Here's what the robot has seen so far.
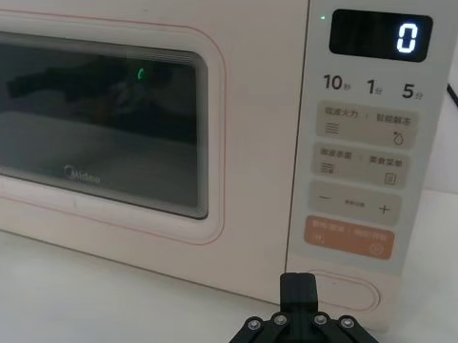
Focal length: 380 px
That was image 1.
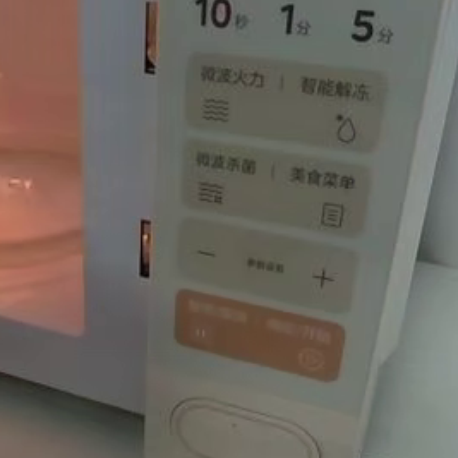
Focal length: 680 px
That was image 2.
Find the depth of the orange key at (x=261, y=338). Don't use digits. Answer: twenty-three centimetres
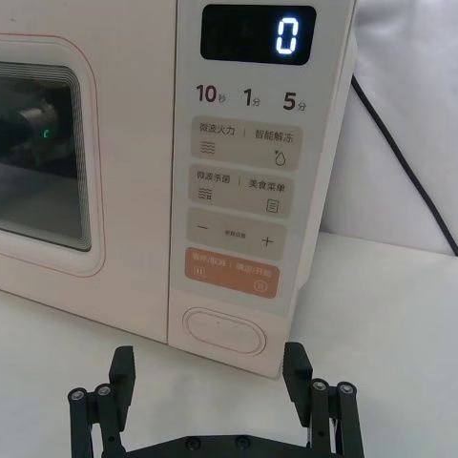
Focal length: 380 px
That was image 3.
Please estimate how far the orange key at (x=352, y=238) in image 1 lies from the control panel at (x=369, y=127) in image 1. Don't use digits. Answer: eight centimetres
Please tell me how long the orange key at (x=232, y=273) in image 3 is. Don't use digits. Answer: six centimetres
